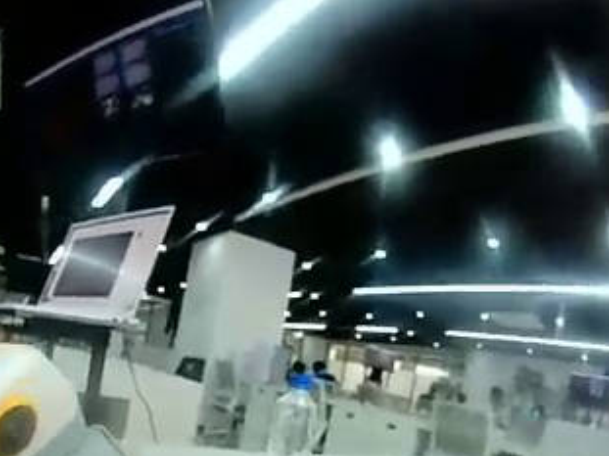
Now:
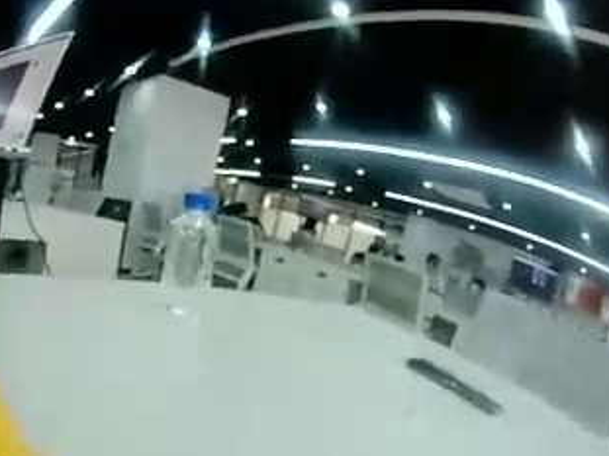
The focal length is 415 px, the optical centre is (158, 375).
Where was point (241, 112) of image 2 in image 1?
[306, 265]
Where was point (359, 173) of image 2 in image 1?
[419, 315]
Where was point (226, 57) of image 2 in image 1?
[289, 210]
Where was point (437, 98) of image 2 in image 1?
[487, 226]
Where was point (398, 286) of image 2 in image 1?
[464, 428]
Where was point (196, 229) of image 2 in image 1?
[300, 408]
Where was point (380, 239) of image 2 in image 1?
[444, 380]
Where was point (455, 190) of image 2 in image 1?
[511, 317]
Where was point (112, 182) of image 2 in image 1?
[185, 340]
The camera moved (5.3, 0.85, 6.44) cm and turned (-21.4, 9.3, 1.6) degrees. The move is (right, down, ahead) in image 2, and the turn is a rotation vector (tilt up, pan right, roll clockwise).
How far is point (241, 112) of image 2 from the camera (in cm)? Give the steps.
Same point in image 1: (306, 265)
Lens distortion: too large to triangulate
Depth ≈ 452.8 cm
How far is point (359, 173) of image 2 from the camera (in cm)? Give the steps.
Same point in image 1: (419, 315)
Lens distortion: too large to triangulate
Depth ≈ 465.5 cm
